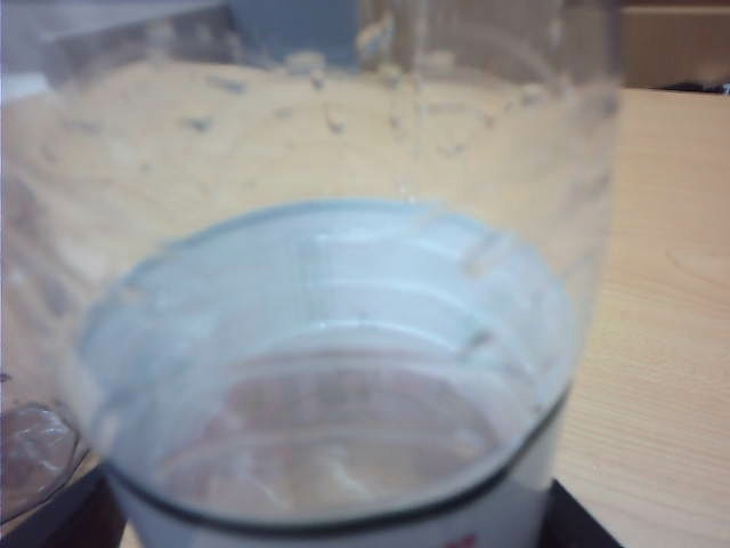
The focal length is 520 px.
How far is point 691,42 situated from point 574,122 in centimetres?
76.6

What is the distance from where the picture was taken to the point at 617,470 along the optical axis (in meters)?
0.19

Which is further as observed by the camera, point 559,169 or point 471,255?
point 559,169

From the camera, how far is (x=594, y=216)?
0.36 metres

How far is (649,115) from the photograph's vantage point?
534 mm

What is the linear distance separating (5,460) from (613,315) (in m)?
0.27

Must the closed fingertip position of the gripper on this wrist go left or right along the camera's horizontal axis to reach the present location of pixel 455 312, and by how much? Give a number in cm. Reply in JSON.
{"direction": "right", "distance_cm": 5.5}

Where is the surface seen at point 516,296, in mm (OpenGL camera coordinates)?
(81, -13, -291)

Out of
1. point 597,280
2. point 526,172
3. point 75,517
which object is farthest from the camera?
point 526,172

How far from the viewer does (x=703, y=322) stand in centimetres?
25.7

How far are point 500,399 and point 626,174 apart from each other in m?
0.27

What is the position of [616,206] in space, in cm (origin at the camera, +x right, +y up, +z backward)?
(17.2, 4.7, -36.7)

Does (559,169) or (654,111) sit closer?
(559,169)

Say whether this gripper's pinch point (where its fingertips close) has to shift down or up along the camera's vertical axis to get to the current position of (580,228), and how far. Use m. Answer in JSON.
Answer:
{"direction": "up", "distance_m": 0.066}

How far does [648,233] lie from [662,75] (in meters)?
0.96

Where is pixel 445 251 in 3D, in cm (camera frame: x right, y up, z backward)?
(4.7, 1.3, -33.2)

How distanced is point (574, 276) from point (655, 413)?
0.344 feet

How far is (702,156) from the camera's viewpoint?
17.15 inches

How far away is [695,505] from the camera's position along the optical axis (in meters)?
0.18

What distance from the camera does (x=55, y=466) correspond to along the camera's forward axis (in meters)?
0.19

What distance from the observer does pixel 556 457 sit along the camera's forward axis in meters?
0.20

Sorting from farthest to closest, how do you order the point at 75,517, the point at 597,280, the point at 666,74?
the point at 666,74 → the point at 597,280 → the point at 75,517

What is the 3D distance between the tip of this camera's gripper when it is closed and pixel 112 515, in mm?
35

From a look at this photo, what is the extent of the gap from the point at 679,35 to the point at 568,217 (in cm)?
95.1

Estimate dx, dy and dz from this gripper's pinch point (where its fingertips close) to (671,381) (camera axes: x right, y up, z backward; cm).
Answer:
(13.8, -1.0, -12.9)

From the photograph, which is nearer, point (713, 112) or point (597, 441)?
point (597, 441)

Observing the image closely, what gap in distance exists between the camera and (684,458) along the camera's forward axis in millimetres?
192
